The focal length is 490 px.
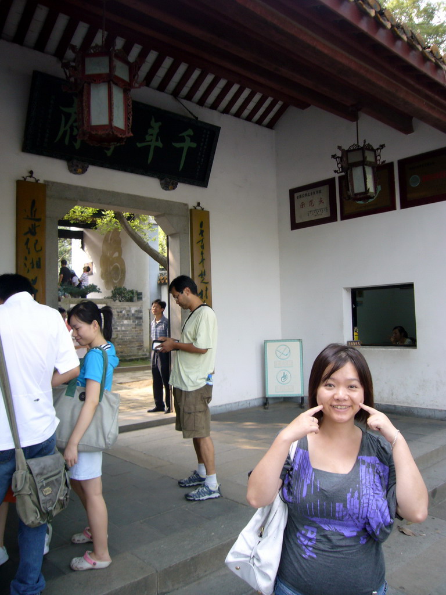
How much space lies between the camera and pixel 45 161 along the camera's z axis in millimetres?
5367

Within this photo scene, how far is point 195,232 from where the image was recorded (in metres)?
6.71

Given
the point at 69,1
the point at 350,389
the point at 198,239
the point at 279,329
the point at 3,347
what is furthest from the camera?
the point at 279,329

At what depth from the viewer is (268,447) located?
5.23 m

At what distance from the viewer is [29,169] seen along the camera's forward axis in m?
5.25

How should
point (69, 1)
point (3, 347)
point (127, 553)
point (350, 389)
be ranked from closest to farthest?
point (350, 389) < point (3, 347) < point (127, 553) < point (69, 1)

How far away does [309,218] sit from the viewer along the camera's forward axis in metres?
7.53

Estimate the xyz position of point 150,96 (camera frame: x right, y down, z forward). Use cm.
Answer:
(-93, -260, 630)

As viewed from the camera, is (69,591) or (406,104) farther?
(406,104)

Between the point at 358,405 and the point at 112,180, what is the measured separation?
16.5ft

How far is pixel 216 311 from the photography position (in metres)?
6.97

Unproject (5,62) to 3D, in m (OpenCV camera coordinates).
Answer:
(-2.26, -2.44, 5.08)

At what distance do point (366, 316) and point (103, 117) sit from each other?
6792mm

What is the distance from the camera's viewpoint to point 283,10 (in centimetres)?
384

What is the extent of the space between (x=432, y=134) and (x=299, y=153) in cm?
205

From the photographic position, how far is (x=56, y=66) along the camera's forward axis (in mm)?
5355

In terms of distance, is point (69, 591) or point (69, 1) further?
point (69, 1)

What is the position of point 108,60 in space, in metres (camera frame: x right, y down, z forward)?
(-0.93, -1.92, 3.96)

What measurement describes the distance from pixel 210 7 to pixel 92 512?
12.4 ft

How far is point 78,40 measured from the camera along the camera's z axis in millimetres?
5410

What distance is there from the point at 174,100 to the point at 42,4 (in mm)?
2144

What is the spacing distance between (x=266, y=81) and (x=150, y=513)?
4698 millimetres

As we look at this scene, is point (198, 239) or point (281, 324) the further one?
point (281, 324)
